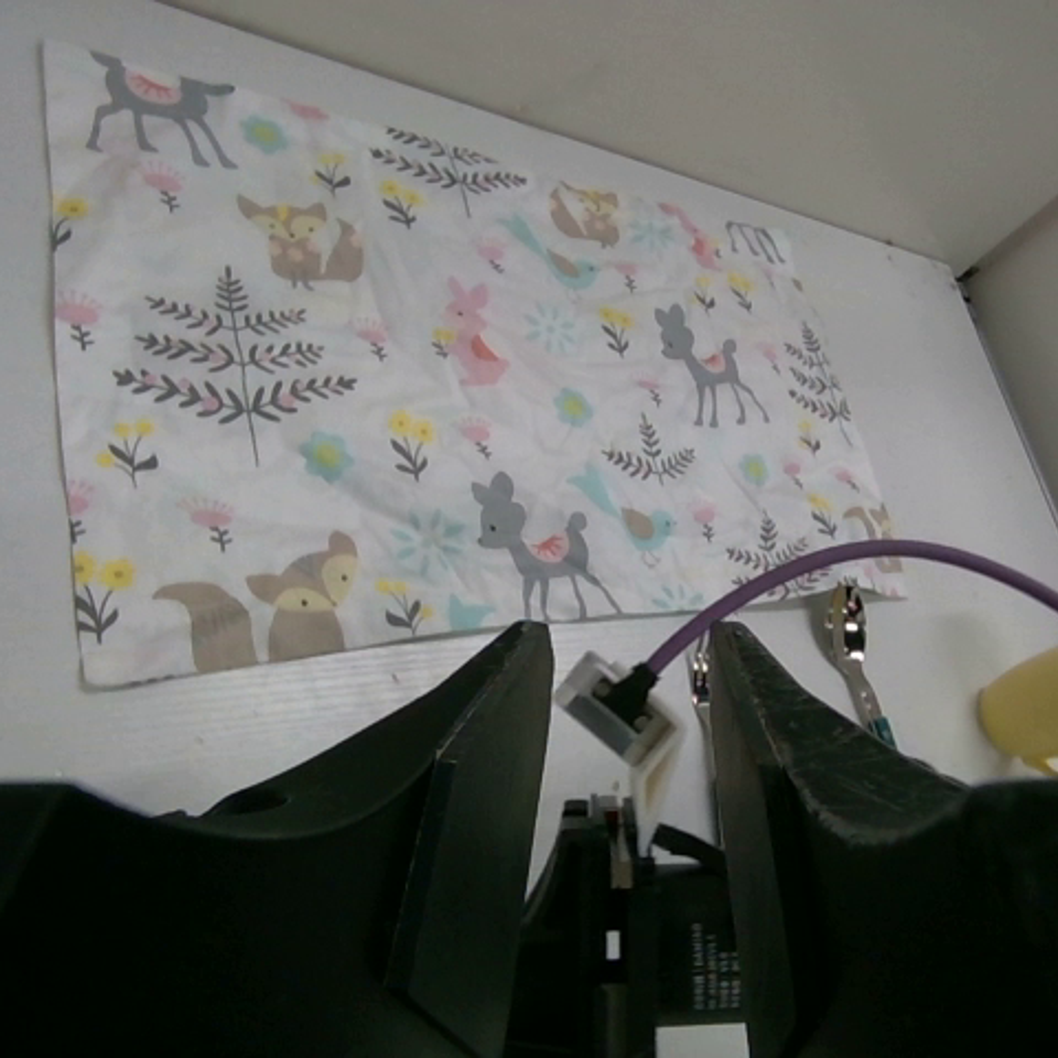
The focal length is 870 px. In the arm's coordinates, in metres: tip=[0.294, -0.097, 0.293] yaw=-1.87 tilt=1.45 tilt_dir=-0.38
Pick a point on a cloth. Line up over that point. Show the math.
Cloth: pixel (400, 384)
Going straight down, the gripper lands at: (279, 876)
Offset right in the picture ≈ 0.008 m
Offset up in the picture ≈ 0.261 m
Picture right, in the arm's axes = (cos(yaw), sin(yaw)) = (cos(-1.87), sin(-1.87)) = (-0.295, -0.956)
Picture up, in the arm's axes = (-sin(yaw), cos(yaw)) = (0.956, -0.295)
Move = offset right × picture right + offset up × picture up = 0.008 × (-0.295, -0.956) + 0.261 × (0.956, -0.295) = (0.247, -0.085) m
New position = tip + move = (0.294, -0.097) + (0.247, -0.085) = (0.541, -0.182) m
Length of the move = √(0.247² + (-0.085)²) = 0.261 m
Already lined up (within 0.02 m)? 0.261 ≥ 0.02, so no
